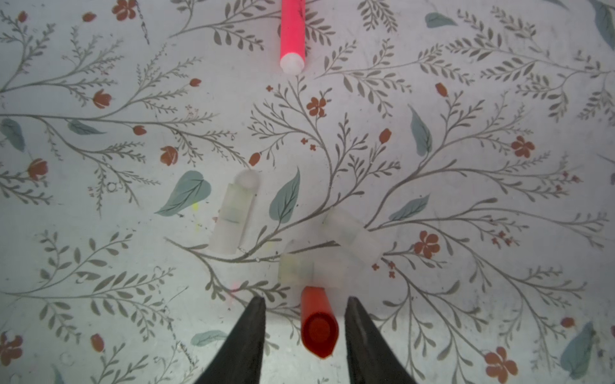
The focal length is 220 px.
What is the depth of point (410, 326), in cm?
12.6
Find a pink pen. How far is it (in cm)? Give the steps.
Position in the image: (291, 29)
Edges: (281, 37), (304, 37)
Size in pixels = 304 - 281 = 23 px
Physical size ≈ 1.5 cm
Distance from the camera = focal length × physical size / size in pixels = 220 × 1.5 / 23 = 14.3 cm
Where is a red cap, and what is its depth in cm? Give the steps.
Position in the image: (319, 323)
Edges: (301, 322), (336, 322)
Size in pixels = 336 - 301 = 35 px
Physical size ≈ 1.5 cm
Distance from the camera = focal length × physical size / size in pixels = 220 × 1.5 / 35 = 9.4 cm
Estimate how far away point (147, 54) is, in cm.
14.0
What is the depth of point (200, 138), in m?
0.14
